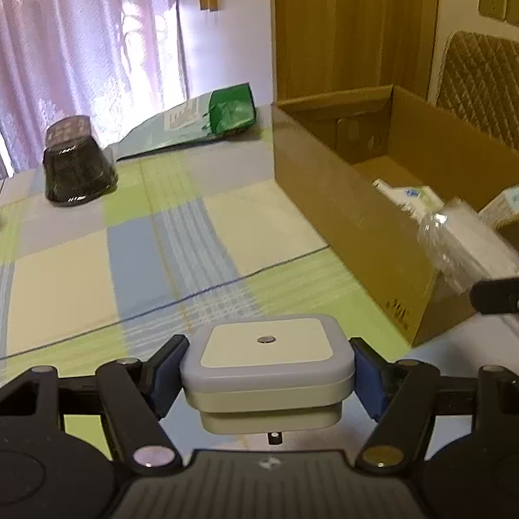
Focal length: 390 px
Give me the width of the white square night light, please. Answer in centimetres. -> 5.5 cm
